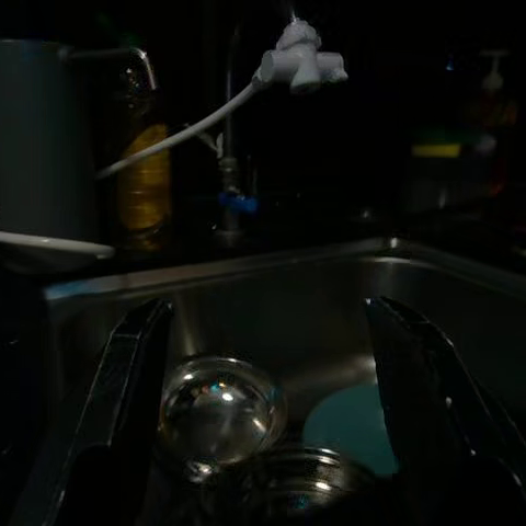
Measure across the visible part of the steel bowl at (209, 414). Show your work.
Physical size ≈ 14.9 cm
Edge pixels: (160, 440), (272, 381)
Apparent size = √((272 - 160)² + (440 - 381)²) = 127 px
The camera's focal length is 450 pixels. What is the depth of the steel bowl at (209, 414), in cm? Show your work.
Depth = focal length × physical size / apparent size = 450 × 14.9 / 127 = 52.8 cm
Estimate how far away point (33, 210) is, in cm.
47.2
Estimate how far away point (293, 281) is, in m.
0.613
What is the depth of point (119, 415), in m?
0.069
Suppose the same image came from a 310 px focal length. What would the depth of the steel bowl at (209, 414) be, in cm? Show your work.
Depth = focal length × physical size / apparent size = 310 × 14.9 / 127 = 36.4 cm
